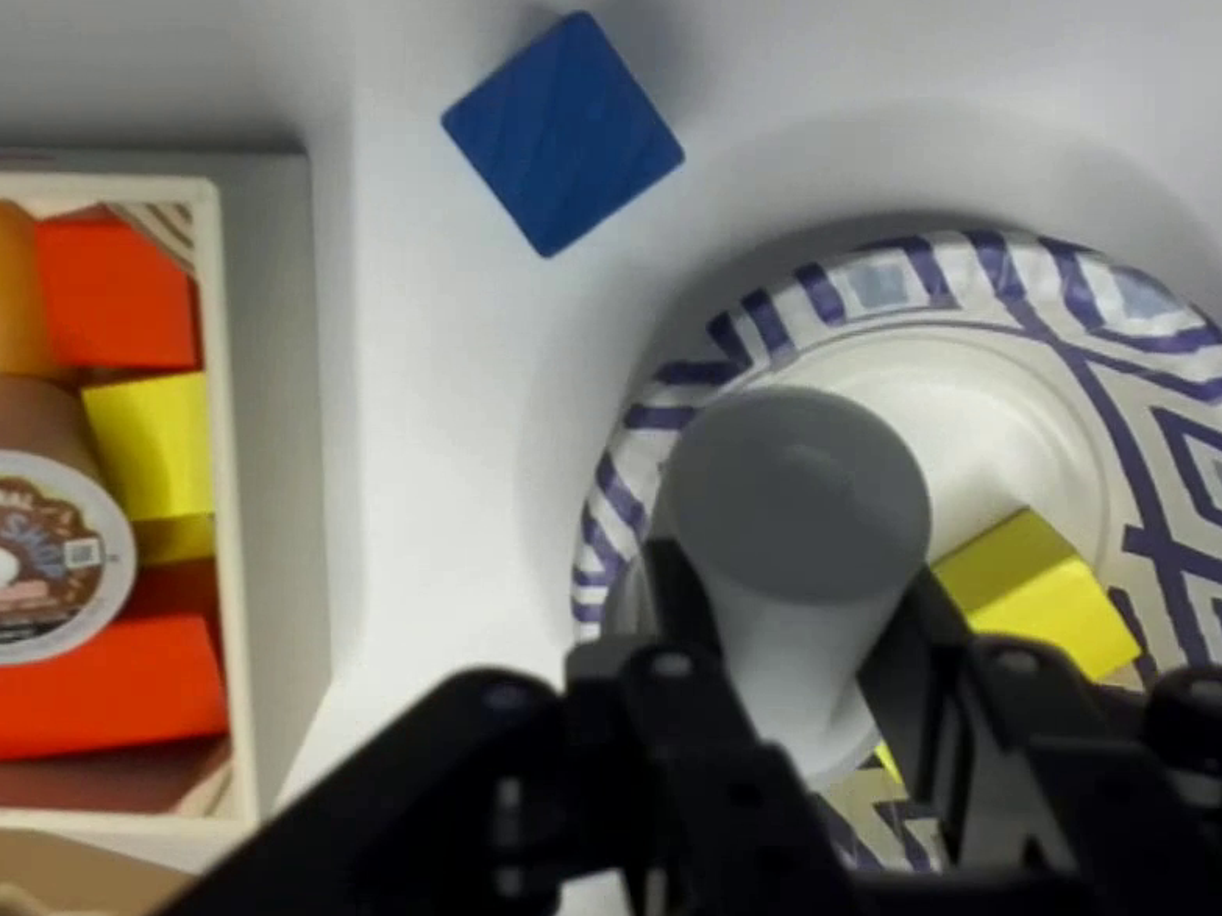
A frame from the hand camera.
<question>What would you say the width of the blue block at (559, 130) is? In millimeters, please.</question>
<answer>30 millimeters</answer>
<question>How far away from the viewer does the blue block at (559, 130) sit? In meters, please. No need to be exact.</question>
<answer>0.19 meters</answer>
